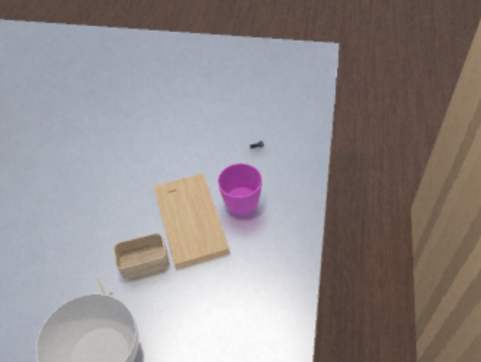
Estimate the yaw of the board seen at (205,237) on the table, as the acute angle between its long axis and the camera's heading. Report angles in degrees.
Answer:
13
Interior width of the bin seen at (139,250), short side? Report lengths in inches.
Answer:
2
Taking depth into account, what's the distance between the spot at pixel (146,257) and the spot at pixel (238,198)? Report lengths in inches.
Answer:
8
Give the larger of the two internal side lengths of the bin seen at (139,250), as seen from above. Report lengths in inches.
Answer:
3
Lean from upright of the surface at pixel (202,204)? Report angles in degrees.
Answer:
90
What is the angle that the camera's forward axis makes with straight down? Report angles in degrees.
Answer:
40
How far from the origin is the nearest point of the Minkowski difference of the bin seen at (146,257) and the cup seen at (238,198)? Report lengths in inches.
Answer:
5
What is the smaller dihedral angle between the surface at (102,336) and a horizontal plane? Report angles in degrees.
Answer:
1
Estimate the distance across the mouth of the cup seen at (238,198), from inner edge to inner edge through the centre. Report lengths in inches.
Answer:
3
